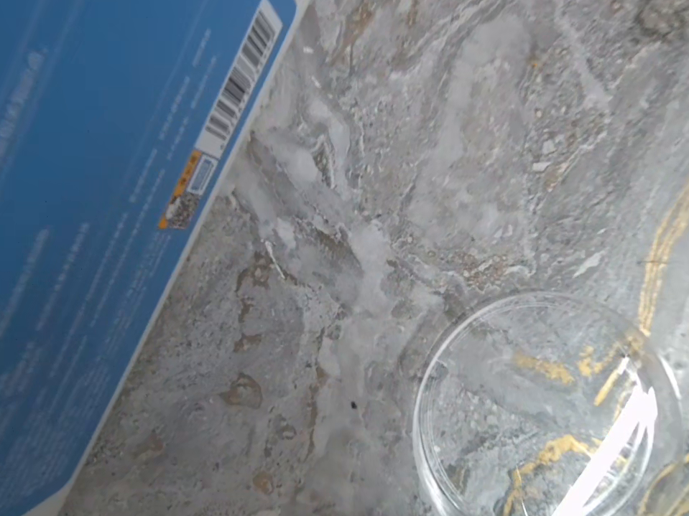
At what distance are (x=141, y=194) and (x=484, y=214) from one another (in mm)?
112

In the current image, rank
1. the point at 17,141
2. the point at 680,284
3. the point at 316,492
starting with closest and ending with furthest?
the point at 17,141 < the point at 680,284 < the point at 316,492

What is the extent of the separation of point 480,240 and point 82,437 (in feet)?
0.515

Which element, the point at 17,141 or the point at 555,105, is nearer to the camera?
the point at 17,141

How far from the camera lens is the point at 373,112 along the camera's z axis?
7.33 inches

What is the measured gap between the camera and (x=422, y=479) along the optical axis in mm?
178

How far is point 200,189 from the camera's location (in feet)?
0.571

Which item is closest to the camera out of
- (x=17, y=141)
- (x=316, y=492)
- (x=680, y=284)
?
(x=17, y=141)

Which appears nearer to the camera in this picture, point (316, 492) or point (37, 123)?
point (37, 123)

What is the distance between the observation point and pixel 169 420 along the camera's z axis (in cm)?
20.1

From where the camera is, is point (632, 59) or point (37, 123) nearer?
point (37, 123)

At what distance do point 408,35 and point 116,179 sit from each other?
4.45 inches

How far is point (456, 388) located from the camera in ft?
0.577

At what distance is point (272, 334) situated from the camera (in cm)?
19.3

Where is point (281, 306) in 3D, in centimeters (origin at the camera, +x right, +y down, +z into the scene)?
(-2.3, 1.8, 19.2)

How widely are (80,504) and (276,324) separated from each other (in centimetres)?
10.6

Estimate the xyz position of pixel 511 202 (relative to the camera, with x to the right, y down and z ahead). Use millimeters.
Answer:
(62, -19, 173)

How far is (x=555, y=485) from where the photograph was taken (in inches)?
6.57

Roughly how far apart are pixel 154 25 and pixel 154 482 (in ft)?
0.523

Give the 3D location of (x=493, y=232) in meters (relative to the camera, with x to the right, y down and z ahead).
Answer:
(0.056, -0.009, 0.175)

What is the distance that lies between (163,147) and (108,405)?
10.0 centimetres

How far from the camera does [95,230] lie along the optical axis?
135 millimetres

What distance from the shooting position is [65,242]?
12.7cm
